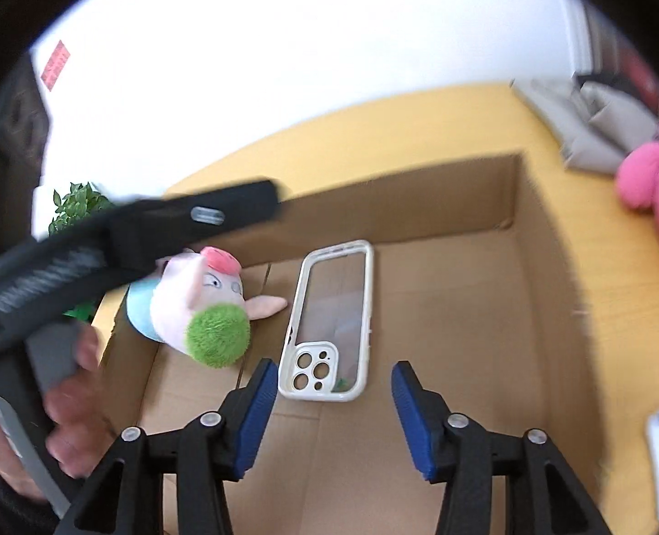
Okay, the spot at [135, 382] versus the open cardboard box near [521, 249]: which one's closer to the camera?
open cardboard box near [521, 249]
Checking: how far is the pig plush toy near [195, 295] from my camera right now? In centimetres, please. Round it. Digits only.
21
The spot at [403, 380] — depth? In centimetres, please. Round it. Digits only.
10
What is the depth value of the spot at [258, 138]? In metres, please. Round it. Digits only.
0.70
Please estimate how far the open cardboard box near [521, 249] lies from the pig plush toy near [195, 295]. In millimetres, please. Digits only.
280
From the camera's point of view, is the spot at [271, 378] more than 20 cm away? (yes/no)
no
